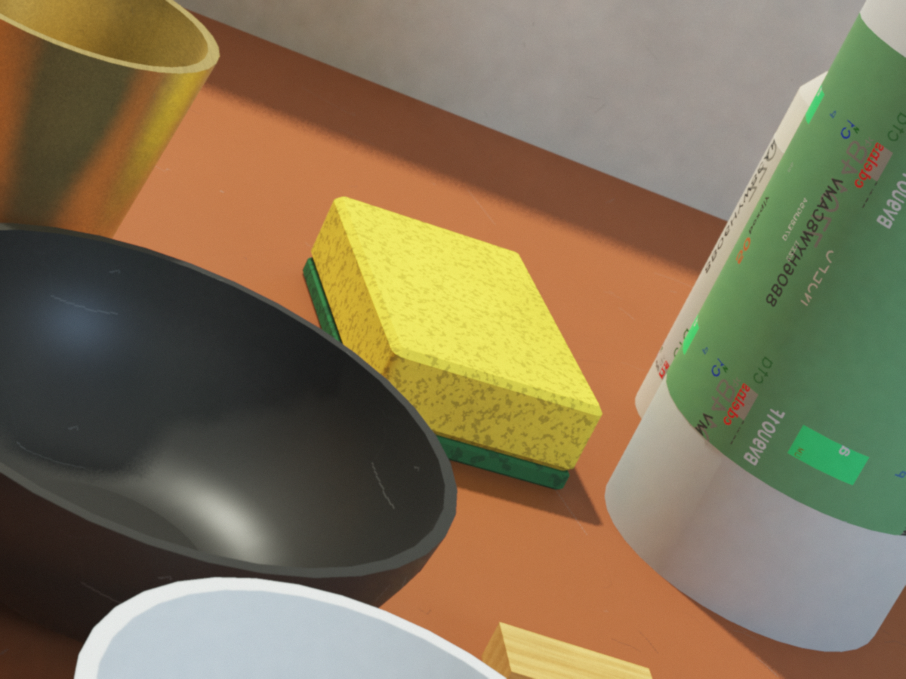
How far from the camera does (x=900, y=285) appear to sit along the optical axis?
541 millimetres

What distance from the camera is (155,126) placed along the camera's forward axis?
0.52m

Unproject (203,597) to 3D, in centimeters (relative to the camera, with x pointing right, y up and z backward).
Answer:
(-3.9, -4.0, -33.2)

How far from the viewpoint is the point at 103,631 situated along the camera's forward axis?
0.31 meters

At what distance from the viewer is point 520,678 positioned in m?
0.49

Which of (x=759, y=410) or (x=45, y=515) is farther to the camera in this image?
(x=759, y=410)

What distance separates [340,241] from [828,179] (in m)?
0.16

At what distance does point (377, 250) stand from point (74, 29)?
0.383ft

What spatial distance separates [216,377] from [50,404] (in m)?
0.04

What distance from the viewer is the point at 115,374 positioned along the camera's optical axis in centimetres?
50.8

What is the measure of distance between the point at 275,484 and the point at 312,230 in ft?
0.69

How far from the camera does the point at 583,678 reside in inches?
19.51

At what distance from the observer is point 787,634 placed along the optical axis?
58.1 centimetres

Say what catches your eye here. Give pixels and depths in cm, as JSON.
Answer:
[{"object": "bowl", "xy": [192, 439], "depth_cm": 50.9}]

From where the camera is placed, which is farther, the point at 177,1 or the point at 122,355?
the point at 177,1

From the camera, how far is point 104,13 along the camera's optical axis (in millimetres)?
558

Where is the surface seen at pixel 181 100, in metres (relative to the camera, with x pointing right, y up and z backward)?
(-0.066, 0.058, -0.517)

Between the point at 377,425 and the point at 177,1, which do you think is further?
the point at 177,1
